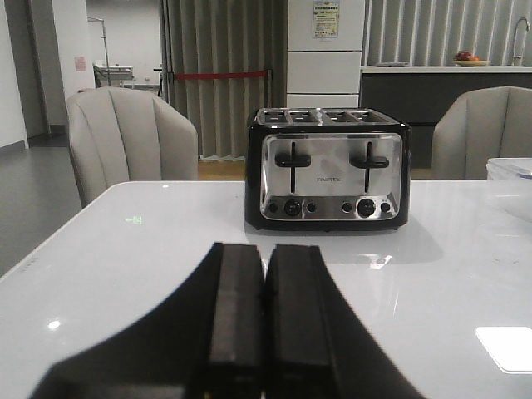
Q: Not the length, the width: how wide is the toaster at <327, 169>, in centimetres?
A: Something like 25.0 cm.
